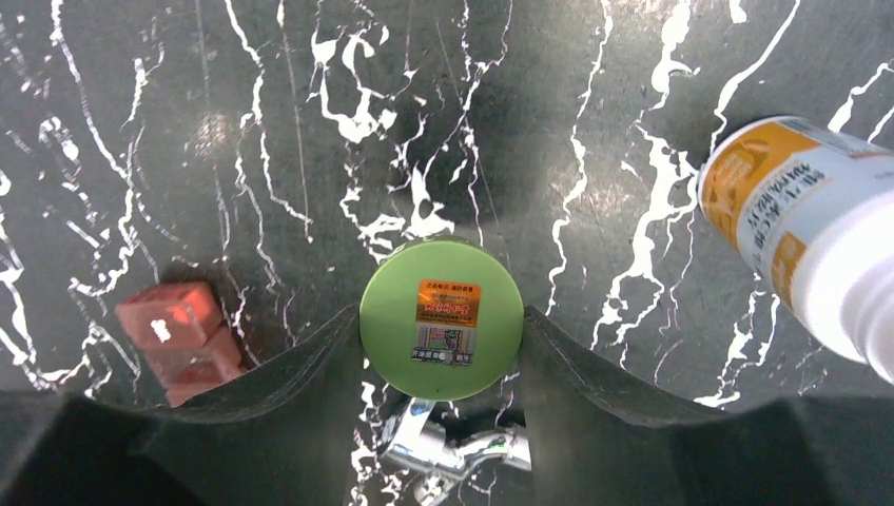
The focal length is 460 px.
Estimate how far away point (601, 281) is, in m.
0.212
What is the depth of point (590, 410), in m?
0.070
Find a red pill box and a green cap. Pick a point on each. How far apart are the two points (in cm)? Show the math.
Red pill box: at (172, 316), depth ~ 22.0 cm
Green cap: at (442, 311), depth ~ 13.3 cm
Difference across the image ~ 13.3 cm
Depth difference = 22.0 - 13.3 = 8.7 cm
Straight-line distance = sqrt(difference across the image**2 + depth difference**2) = sqrt(13.3**2 + 8.7**2) = 15.9 cm
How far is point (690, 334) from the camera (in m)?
0.221
